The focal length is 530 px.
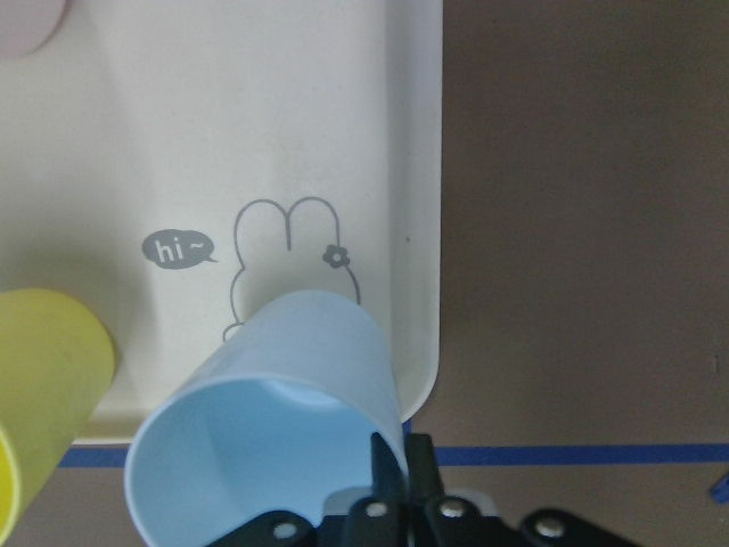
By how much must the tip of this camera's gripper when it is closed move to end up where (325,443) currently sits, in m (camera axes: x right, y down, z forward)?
(-0.028, 0.004, 0.034)

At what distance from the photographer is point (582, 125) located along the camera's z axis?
0.20 m

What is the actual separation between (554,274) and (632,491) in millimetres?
116

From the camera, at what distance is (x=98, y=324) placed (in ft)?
0.70

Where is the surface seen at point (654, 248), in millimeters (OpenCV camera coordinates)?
(117, -11, 216)

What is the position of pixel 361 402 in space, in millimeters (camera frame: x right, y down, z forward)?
(-1, 33, 136)

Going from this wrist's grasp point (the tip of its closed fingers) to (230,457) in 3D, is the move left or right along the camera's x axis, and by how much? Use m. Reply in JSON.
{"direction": "left", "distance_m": 0.058}

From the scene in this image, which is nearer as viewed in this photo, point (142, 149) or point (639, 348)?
point (142, 149)

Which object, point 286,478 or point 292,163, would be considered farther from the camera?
point 292,163

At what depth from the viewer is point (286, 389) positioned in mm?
208

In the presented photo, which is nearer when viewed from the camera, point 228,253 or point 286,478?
point 286,478

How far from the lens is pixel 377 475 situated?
13.1 centimetres

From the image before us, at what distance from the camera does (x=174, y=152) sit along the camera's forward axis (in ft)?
0.66

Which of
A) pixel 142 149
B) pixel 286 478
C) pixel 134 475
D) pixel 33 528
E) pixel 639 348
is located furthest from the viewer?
pixel 33 528

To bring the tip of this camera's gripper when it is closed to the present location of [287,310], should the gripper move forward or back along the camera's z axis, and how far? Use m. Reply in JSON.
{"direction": "forward", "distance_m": 0.026}

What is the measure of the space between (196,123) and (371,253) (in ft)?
0.27

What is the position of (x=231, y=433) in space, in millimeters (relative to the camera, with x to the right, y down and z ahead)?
(-47, 54, 181)

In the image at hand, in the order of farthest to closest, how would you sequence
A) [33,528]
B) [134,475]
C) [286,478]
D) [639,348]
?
1. [33,528]
2. [639,348]
3. [286,478]
4. [134,475]

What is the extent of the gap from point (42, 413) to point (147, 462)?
0.04 meters

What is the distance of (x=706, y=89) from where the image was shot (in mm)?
199

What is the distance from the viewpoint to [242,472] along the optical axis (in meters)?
0.17

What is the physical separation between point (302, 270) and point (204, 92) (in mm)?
76

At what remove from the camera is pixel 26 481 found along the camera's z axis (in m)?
0.15

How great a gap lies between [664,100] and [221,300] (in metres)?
0.19

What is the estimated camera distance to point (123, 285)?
215 millimetres

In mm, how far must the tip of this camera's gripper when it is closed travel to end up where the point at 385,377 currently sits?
27
